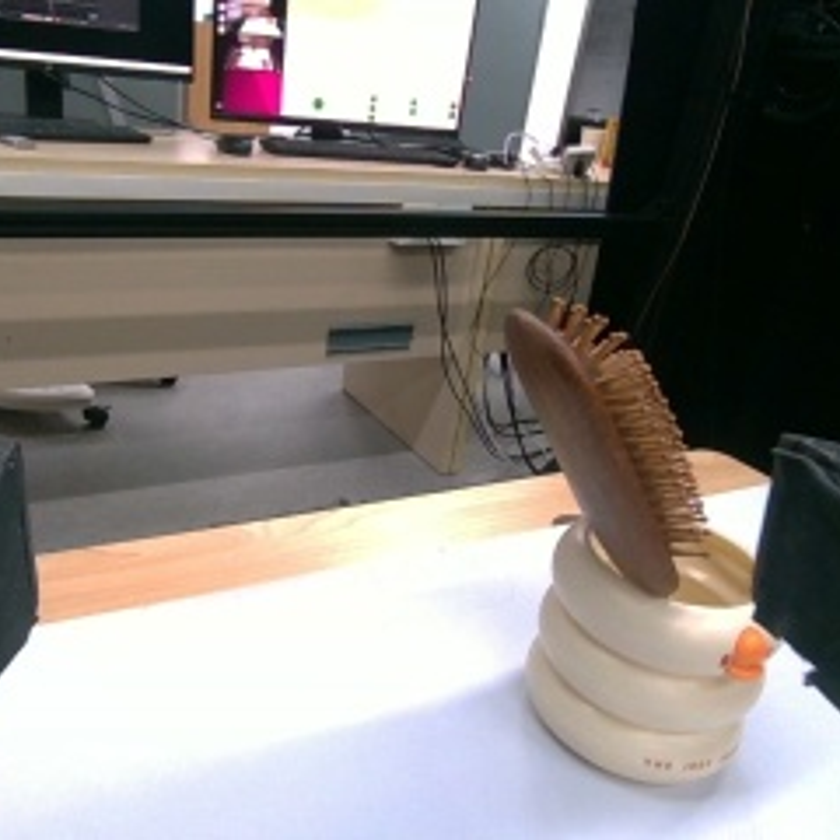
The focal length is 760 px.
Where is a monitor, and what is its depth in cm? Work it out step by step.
Pixel: (330, 64)
Opposite edges: (211, 63), (467, 70)
Size in the image = √((467 − 211)² + (70 − 63)²) = 256 px
Real size ≈ 60.4 cm
Depth = focal length × real size ÷ size in the image = 760 × 60.4 ÷ 256 = 179.3 cm
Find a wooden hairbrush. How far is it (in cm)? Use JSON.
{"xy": [586, 376], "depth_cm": 26.9}
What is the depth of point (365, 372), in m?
2.188
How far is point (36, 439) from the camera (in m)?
1.864
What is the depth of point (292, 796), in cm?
32.8
